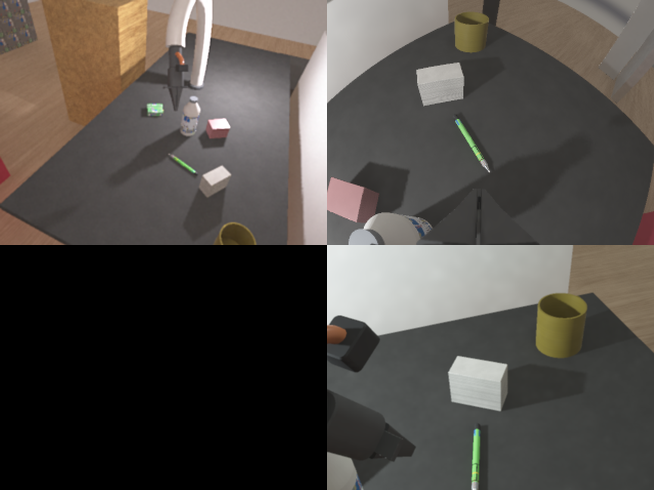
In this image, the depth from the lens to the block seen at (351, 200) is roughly one hundred ninety-two millimetres.
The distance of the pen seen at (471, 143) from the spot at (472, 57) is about two hundred sixty-two millimetres.
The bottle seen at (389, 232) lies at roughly one hundred nineteen millimetres from the camera.
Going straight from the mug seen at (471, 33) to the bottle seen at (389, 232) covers four hundred forty-eight millimetres.
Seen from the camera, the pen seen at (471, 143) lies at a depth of three hundred twenty-one millimetres.
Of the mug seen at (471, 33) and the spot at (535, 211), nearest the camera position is the spot at (535, 211).
